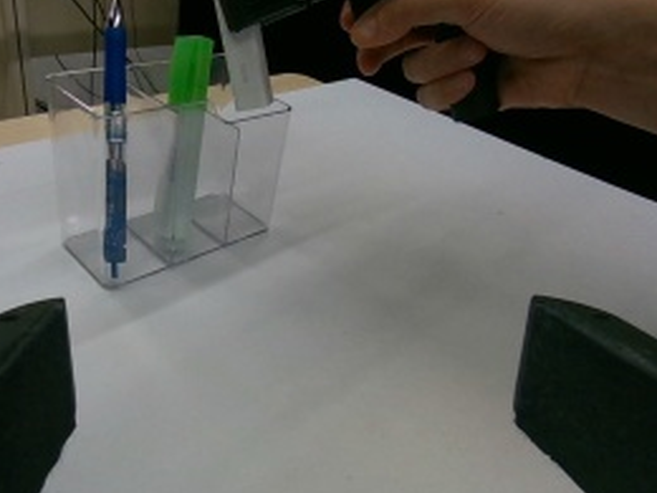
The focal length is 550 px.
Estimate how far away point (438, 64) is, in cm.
27.1
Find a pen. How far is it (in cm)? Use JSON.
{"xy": [117, 26], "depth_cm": 28.4}
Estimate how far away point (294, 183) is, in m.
0.439
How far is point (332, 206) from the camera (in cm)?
41.7
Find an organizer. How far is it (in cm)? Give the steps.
Position in the image: (203, 147)
Edge pixels: (56, 182), (280, 159)
Size in pixels = √((280 − 56)² + (182 − 159)²) = 225 px
Physical size ≈ 13.1 cm
Distance = focal length × physical size / size in pixels = 550 × 13.1 / 225 = 32.0 cm
